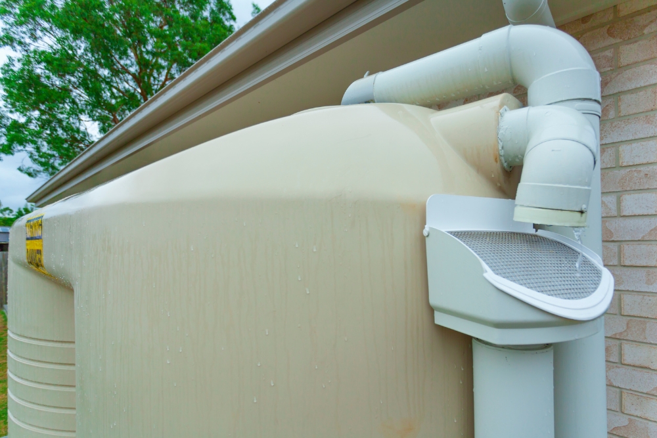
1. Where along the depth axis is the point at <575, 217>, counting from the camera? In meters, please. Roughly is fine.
It's roughly 0.52m from the lens.
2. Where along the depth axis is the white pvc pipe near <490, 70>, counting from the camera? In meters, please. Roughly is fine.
It's roughly 0.68m from the lens.
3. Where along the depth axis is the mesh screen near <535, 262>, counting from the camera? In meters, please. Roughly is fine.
It's roughly 0.53m from the lens.
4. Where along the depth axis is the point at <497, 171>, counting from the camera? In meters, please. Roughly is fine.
It's roughly 0.63m from the lens.
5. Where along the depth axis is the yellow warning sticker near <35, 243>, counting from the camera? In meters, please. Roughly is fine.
It's roughly 1.08m from the lens.
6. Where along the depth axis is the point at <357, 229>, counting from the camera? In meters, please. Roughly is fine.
It's roughly 0.55m from the lens.
